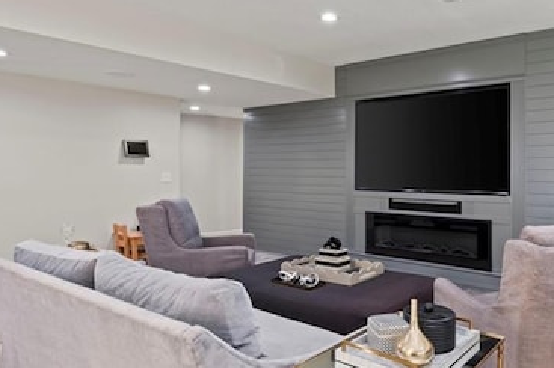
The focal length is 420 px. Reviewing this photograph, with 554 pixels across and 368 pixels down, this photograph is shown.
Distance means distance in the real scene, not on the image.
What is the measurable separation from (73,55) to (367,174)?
10.7ft

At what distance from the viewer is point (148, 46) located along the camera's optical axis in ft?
12.7

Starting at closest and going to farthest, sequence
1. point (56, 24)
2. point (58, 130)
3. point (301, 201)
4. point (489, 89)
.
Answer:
point (56, 24), point (489, 89), point (58, 130), point (301, 201)

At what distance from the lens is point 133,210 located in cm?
573

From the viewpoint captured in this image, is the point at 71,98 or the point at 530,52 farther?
the point at 71,98

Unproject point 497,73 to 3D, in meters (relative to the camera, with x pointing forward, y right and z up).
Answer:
(3.98, 2.25, 1.14)

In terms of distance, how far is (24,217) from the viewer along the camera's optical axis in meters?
4.90

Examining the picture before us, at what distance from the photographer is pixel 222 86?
5089 millimetres

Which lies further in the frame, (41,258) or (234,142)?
(234,142)

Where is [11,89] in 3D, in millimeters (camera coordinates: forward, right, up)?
(4799, -2586, 958)

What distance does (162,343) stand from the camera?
1.22 metres

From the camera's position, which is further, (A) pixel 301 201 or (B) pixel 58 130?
(A) pixel 301 201

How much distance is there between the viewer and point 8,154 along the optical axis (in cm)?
480

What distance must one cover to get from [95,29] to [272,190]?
11.4 ft

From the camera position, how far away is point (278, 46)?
464 centimetres

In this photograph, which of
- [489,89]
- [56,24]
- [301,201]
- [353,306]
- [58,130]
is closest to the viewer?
[353,306]

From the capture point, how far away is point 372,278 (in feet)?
10.1

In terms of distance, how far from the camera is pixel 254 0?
3.40 metres

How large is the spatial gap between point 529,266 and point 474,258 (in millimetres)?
2911

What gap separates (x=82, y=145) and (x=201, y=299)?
4.36 meters

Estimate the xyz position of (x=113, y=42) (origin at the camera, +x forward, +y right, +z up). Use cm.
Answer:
(370, -127, 115)

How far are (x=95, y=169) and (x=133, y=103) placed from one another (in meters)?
0.93

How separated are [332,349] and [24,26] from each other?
3.10 m
